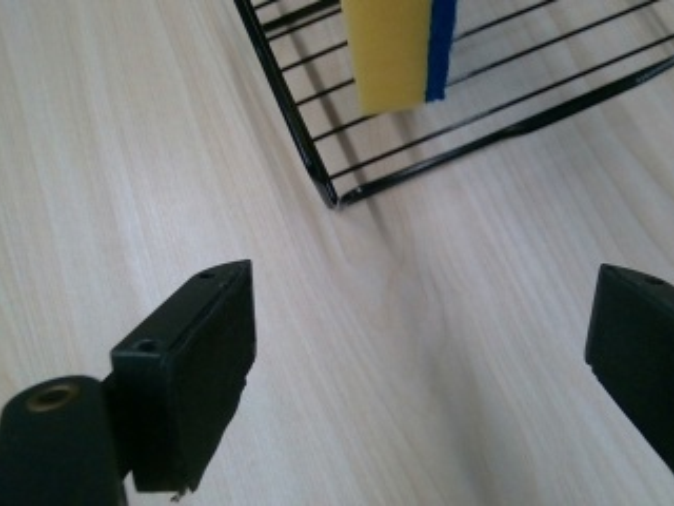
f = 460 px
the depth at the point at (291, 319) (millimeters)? The range from the camera to the point at (291, 319) is 199 mm.
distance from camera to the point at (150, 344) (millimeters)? Looking through the camera, the point at (150, 344) is about 69 mm away.
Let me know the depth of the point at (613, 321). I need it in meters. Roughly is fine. The camera sees the point at (613, 321) at a depth of 0.09 m.
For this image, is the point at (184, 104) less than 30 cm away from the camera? Yes
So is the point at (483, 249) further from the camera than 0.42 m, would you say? No
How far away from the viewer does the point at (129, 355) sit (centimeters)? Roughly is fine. The distance from the camera to the point at (129, 355) is 7 cm.
